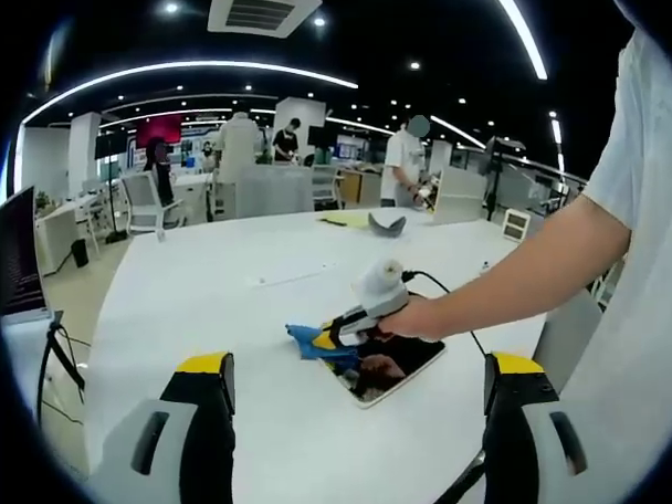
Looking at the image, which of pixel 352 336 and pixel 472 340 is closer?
pixel 352 336

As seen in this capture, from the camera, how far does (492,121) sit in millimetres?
3975

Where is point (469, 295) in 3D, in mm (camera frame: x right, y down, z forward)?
(160, 53, 247)

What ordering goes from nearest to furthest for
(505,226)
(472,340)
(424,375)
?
(424,375)
(472,340)
(505,226)

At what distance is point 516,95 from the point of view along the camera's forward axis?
2.522 m

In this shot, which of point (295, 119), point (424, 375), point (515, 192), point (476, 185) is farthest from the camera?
point (515, 192)

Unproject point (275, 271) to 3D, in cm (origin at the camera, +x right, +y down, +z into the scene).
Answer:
(-17.4, 5.5, 66.2)

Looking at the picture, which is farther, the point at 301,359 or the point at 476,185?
the point at 476,185

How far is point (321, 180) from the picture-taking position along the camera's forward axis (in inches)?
126.19

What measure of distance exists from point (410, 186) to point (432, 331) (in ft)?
4.992

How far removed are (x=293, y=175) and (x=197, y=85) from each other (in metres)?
5.361

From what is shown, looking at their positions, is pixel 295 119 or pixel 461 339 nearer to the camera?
pixel 461 339

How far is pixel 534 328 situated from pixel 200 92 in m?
6.994

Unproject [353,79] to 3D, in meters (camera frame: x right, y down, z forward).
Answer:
(0.284, -3.713, 4.030)

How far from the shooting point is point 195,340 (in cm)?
37.5

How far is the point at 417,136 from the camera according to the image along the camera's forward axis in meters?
1.639

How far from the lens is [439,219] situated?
131.9 centimetres

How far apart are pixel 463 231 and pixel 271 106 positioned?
22.250 ft

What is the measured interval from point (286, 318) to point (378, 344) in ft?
0.650

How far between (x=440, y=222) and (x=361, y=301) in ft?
3.939

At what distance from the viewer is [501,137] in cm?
450.9

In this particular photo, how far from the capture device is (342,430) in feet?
0.851

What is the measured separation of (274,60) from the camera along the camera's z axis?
3142mm
